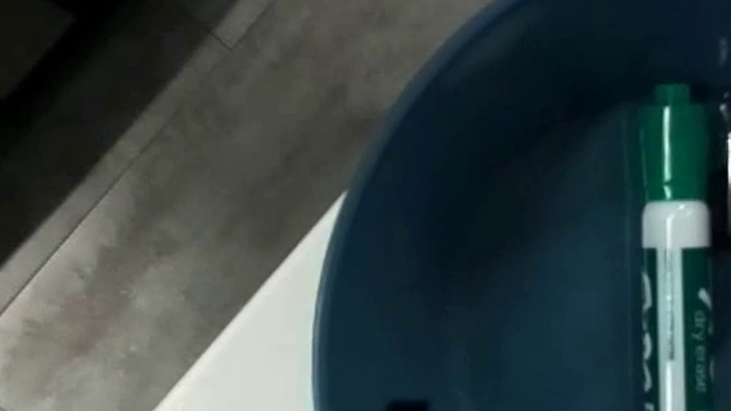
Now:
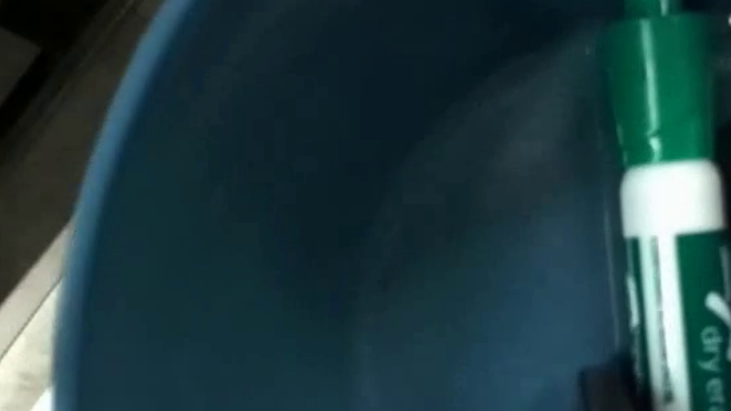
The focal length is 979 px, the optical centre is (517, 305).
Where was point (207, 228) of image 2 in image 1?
[388, 226]
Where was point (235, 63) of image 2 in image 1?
[423, 129]
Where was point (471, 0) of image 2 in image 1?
[555, 87]
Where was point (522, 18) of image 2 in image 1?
[584, 97]
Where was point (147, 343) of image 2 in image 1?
[351, 295]
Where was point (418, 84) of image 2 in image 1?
[512, 137]
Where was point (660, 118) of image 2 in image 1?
[672, 171]
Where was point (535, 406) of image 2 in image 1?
[566, 359]
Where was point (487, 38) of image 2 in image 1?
[559, 108]
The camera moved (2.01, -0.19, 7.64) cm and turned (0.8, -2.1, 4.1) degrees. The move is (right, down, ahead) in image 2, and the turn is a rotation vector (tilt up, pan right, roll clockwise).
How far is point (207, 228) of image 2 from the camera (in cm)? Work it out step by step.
Same point in image 1: (388, 226)
Lens distortion: small
Without the rotation = (388, 226) rotated by (-0.8, 2.1, -4.1) degrees = (420, 248)
Shift in x = 420 - 207 = 213 px
Pixels from centre = 420 - 517 = -97 px
Depth = (focal length * move right - pixels from centre * move ahead) / shift = (979 * 2.01 - (-97) * 7.64) / 213 = (1967.79 - (-741.08)) / 213 = 2708.87 / 213 = 12.7 cm
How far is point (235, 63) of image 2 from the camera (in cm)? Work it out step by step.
Same point in image 1: (423, 129)
Lens distortion: small
Without the rotation = (423, 129) rotated by (-0.8, 2.1, -4.1) degrees = (447, 149)
Shift in x = 447 - 235 = 212 px
Pixels from centre = 447 - 517 = -70 px
Depth = (focal length * move right - pixels from centre * move ahead) / shift = (979 * 2.01 - (-70) * 7.64) / 212 = (1967.79 - (-534.8)) / 212 = 2502.59 / 212 = 11.8 cm
